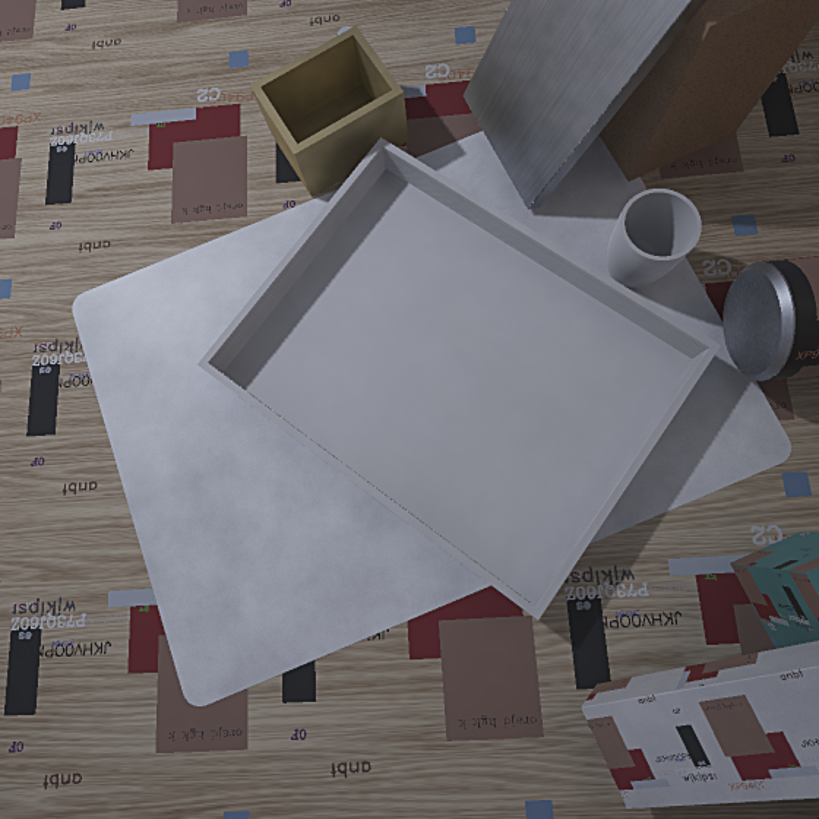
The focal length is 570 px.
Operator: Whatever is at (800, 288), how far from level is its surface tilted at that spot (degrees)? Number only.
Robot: 10
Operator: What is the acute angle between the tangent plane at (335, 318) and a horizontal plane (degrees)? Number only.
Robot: 0
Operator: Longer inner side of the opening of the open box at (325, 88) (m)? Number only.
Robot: 0.076
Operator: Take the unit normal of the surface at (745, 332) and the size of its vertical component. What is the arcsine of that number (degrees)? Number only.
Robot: 0
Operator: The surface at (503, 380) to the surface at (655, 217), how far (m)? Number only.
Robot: 0.150
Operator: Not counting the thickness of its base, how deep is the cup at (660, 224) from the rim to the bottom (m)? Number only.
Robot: 0.050
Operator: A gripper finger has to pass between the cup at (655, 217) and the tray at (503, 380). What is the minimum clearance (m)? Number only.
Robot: 0.010
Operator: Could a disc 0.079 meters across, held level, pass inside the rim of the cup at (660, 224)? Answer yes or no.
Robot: No
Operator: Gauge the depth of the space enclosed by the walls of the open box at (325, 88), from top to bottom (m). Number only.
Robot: 0.045
